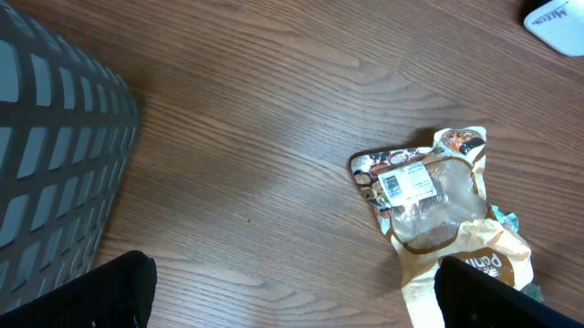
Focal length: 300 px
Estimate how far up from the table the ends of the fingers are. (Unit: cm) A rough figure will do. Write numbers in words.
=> twenty-five centimetres
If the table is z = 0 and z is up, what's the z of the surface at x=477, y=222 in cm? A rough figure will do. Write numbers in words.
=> five centimetres
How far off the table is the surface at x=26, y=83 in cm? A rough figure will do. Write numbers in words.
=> nineteen centimetres
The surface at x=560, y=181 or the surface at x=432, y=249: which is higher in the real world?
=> the surface at x=432, y=249
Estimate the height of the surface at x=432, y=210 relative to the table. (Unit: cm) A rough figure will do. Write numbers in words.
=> four centimetres
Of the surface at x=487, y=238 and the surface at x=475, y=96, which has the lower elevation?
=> the surface at x=475, y=96
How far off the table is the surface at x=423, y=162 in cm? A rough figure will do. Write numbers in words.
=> four centimetres
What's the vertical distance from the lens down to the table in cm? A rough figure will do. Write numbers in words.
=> thirty-four centimetres
